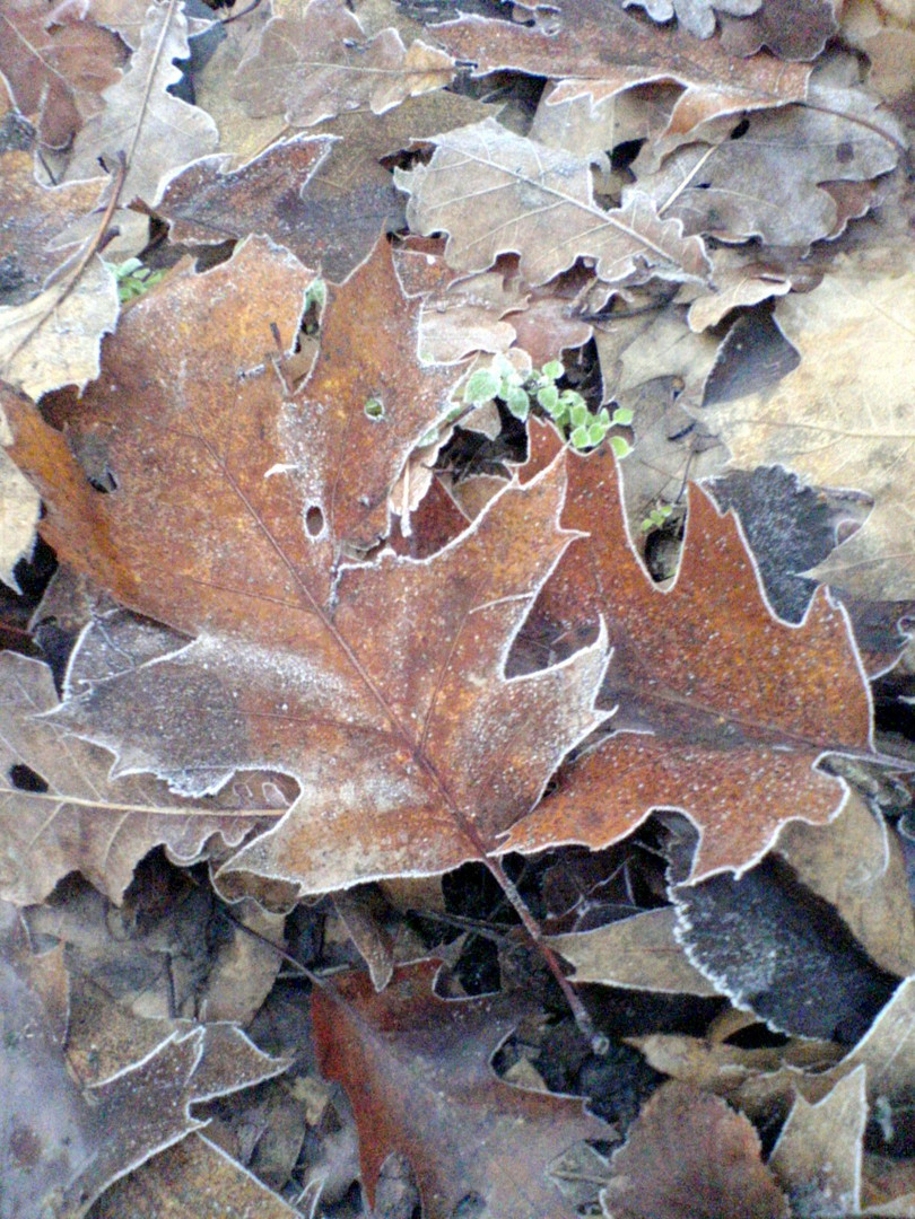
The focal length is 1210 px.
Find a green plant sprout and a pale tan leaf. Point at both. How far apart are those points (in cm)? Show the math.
Green plant sprout: at (548, 401), depth ~ 26.4 cm
Pale tan leaf: at (537, 211), depth ~ 28.1 cm
Difference across the image ~ 4.7 cm
Depth difference = 28.1 - 26.4 = 1.7 cm
Distance = sqrt(difference across the image**2 + depth difference**2) = sqrt(4.7**2 + 1.7**2) = 5.0 cm
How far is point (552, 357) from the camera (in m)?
0.274
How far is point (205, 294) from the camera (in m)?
0.243
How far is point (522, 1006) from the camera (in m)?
0.241
